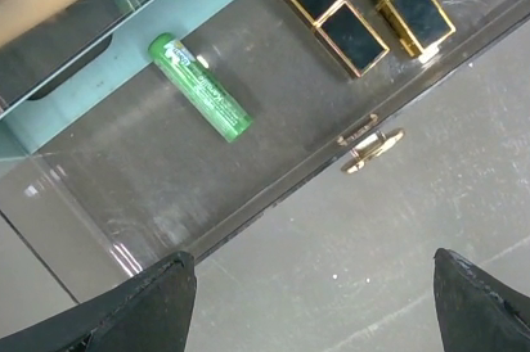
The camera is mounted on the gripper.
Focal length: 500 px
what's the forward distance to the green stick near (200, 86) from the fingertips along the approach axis Along where the gripper points, the separation between its tips and the green stick near (200, 86) is 14.2cm.
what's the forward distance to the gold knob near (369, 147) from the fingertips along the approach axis Along where the gripper points, the separation between its tips and the gold knob near (369, 147) is 10.8cm.
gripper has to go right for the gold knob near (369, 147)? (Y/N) Y
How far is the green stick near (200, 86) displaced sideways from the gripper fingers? The left/right displacement of the green stick near (200, 86) relative to the tool tip is 6.2cm left.
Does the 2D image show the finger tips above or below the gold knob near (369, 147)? The finger tips appear below the gold knob near (369, 147) in the 2D image.
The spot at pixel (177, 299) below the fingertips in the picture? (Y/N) Y.
